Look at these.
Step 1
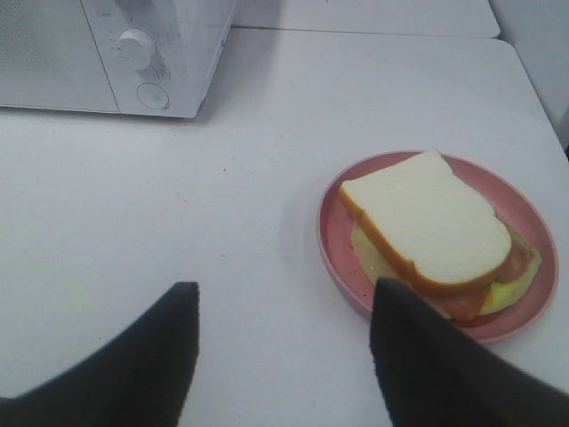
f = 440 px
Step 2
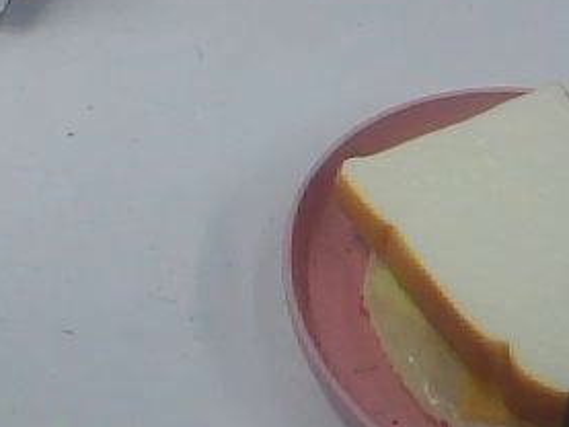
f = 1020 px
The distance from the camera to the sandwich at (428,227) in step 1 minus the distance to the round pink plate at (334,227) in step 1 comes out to -5.5 cm.
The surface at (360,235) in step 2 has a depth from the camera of 42.4 cm.
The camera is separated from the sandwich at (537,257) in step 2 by 37.5 cm.
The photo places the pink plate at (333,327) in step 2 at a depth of 40.9 cm.
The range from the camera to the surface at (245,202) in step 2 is 46.3 cm.
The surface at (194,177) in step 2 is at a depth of 47.2 cm.
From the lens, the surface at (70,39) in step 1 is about 46.5 cm away.
